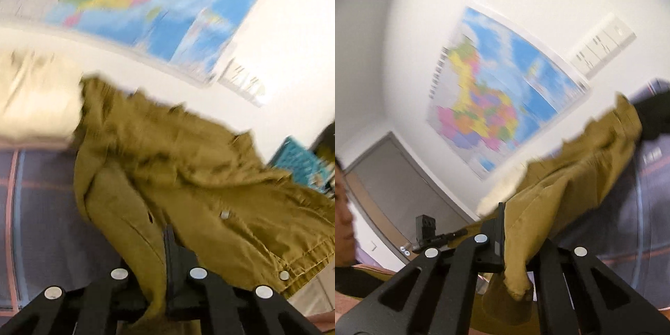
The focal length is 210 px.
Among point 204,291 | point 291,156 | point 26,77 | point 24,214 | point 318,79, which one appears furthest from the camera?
point 291,156

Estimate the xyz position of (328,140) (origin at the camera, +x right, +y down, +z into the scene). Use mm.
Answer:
(1006, -178, 1042)

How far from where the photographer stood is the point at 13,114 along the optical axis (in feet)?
0.709

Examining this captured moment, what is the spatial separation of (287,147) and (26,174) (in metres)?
1.076

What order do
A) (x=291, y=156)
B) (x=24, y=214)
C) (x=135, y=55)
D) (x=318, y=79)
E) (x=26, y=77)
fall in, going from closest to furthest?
(x=24, y=214)
(x=26, y=77)
(x=135, y=55)
(x=318, y=79)
(x=291, y=156)

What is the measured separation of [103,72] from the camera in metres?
0.471

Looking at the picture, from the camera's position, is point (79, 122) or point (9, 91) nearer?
point (9, 91)

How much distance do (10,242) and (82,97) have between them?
0.769 feet

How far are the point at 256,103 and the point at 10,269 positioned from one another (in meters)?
0.816

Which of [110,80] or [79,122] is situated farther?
[110,80]

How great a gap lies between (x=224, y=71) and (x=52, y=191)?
56.9cm

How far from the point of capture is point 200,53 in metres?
0.519

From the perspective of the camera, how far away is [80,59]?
0.423m

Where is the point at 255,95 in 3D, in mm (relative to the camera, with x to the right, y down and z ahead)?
(315, -259, 686)

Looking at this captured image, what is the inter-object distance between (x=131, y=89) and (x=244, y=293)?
0.544m

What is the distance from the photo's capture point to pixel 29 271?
0.145 m

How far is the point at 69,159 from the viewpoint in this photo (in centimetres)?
27.8

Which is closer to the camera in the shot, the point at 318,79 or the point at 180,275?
the point at 180,275

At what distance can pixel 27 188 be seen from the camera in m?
0.206

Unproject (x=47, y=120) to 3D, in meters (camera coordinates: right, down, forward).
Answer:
(-0.160, -0.066, 0.249)

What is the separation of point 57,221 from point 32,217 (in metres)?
0.029

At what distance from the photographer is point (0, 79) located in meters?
0.203

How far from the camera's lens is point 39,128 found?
244 mm
